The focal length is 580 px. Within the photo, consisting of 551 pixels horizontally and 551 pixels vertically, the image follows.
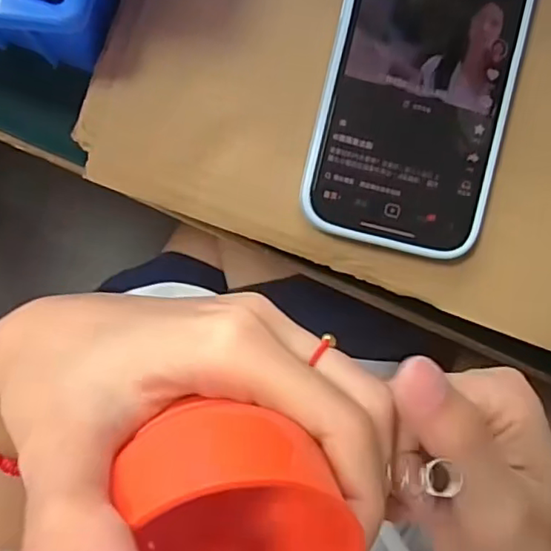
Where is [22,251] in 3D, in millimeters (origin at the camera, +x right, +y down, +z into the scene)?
(-440, -43, 1030)

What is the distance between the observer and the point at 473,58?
0.763 ft

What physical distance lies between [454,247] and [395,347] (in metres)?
0.194

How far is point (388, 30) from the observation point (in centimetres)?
22.9

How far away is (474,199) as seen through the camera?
23.7cm

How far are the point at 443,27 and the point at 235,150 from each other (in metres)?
0.098

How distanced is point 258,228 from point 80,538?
15.2 cm

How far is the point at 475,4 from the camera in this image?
23.2 centimetres

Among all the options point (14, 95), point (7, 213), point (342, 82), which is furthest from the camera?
point (7, 213)

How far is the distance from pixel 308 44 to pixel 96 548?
19.3 cm

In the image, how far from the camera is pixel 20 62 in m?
0.267

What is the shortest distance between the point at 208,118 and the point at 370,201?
0.074 meters

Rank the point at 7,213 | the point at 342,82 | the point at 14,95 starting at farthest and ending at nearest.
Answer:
1. the point at 7,213
2. the point at 14,95
3. the point at 342,82

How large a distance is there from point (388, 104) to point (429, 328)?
0.123 metres

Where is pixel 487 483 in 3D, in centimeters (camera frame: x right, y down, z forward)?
(5.8, 5.7, 16.0)

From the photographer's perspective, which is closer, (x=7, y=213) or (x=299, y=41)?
(x=299, y=41)

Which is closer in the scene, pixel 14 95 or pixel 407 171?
pixel 407 171

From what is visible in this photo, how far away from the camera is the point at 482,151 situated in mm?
236

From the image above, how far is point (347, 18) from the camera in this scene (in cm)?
22.8

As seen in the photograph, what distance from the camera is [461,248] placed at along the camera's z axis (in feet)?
0.778

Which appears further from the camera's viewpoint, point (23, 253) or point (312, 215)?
point (23, 253)

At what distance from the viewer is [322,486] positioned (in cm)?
14.7

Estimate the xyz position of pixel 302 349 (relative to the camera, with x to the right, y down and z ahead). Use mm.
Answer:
(8, 21, 168)
